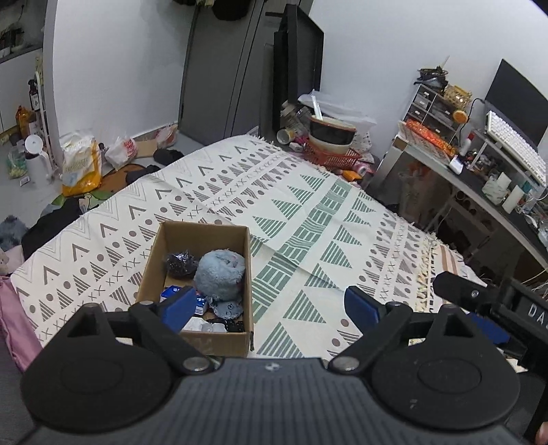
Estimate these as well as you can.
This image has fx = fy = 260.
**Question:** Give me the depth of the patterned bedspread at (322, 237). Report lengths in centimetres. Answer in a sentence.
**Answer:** The patterned bedspread at (322, 237) is at a depth of 57.4 cm.

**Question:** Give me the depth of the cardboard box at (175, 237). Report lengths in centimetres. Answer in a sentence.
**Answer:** The cardboard box at (175, 237) is at a depth of 42.3 cm.

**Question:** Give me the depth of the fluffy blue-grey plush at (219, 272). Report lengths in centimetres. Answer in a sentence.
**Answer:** The fluffy blue-grey plush at (219, 272) is at a depth of 35.8 cm.

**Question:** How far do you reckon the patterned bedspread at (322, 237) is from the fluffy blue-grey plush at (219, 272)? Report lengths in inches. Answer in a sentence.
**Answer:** The distance separating the patterned bedspread at (322, 237) and the fluffy blue-grey plush at (219, 272) is roughly 11.5 in.

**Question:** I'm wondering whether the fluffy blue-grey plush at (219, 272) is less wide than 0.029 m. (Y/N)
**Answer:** N

